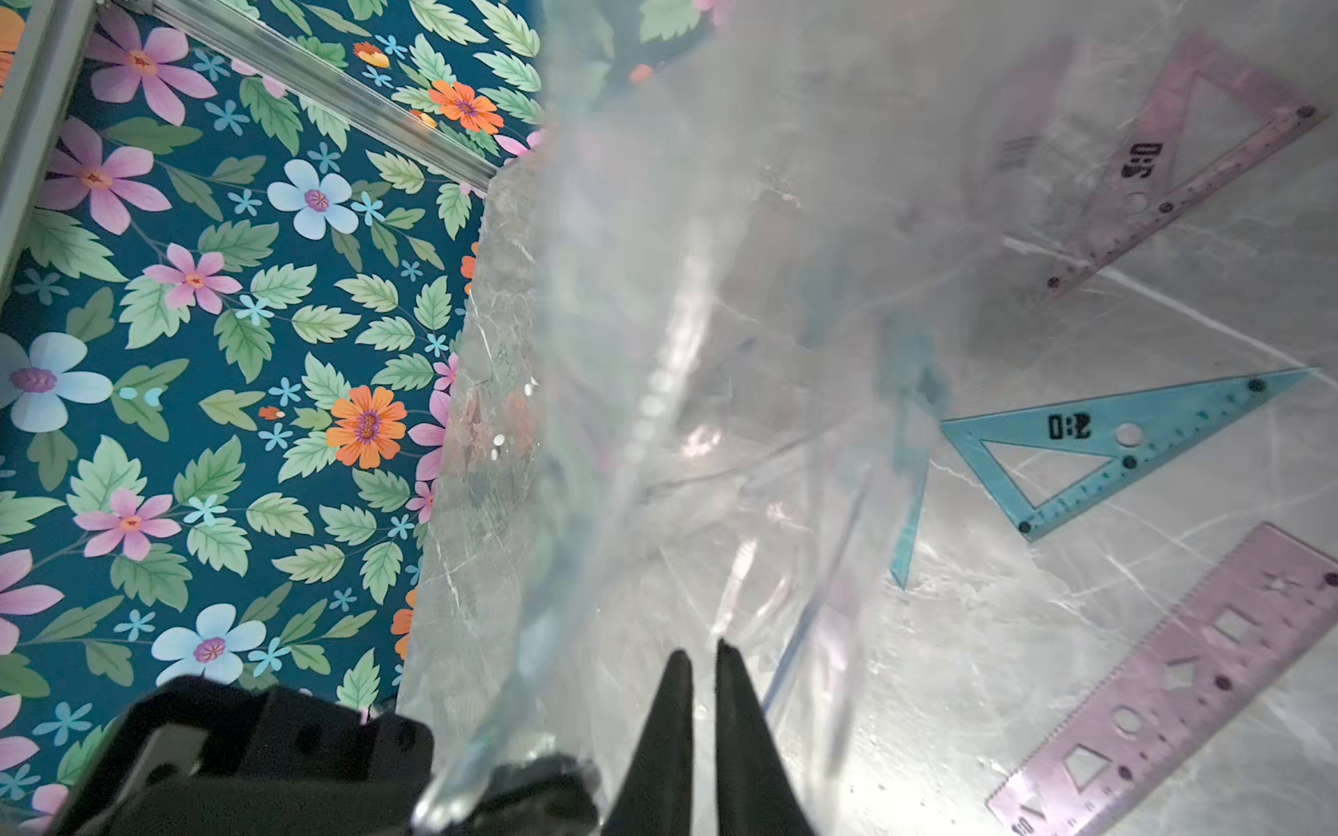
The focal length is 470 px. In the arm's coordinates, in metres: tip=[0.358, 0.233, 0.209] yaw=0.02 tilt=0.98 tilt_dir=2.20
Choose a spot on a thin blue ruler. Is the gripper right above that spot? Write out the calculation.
Thin blue ruler: pixel (1140, 428)
Where the gripper would land: (942, 604)
Error right in the picture ≈ 0.087 m
Error up in the picture ≈ 0.073 m
Picture right, in the arm's axes = (cos(yaw), sin(yaw)) = (cos(0.02), sin(0.02)) = (1.000, 0.020)
Picture up, in the arm's axes = (-sin(yaw), cos(yaw)) = (-0.020, 1.000)
Move = error right * picture right + error up * picture up = 0.087 * (1.000, 0.020) + 0.073 * (-0.020, 1.000) = (0.086, 0.075) m
Goal = tip + move = (0.358, 0.233) + (0.086, 0.075) = (0.444, 0.308) m
Distance to move = sqrt(0.086^2 + 0.075^2) = 0.114 m
Lined up (within 0.02 m)? 0.114 >= 0.02, so no
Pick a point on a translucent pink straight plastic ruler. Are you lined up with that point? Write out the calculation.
Translucent pink straight plastic ruler: pixel (1042, 799)
Where the gripper would land: (942, 604)
Error right in the picture ≈ 0.030 m
Error up in the picture ≈ -0.073 m
Picture right, in the arm's axes = (cos(yaw), sin(yaw)) = (cos(0.02), sin(0.02)) = (1.000, 0.020)
Picture up, in the arm's axes = (-sin(yaw), cos(yaw)) = (-0.020, 1.000)
Move = error right * picture right + error up * picture up = 0.030 * (1.000, 0.020) + (-0.073) * (-0.020, 1.000) = (0.031, -0.072) m
Goal = tip + move = (0.358, 0.233) + (0.031, -0.072) = (0.389, 0.161) m
Distance to move = sqrt(0.031^2 + (-0.072)^2) = 0.078 m
Lined up (within 0.02 m)? 0.078 >= 0.02, so no
